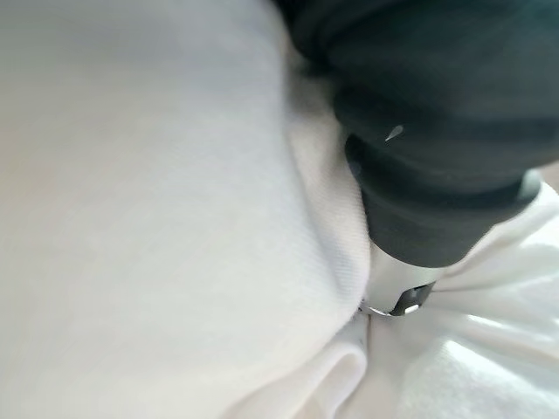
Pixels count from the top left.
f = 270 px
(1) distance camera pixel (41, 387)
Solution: 7.2 centimetres or so.
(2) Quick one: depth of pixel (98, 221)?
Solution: Somewhere near 7.4 centimetres.
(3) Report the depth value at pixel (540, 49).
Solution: I'd estimate 6.9 centimetres.
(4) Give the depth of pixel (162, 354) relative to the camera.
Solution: Looks like 8.5 centimetres.
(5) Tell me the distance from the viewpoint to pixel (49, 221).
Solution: The camera is 7.0 centimetres from pixel (49, 221).
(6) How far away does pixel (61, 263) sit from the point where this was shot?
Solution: Approximately 7.2 centimetres.
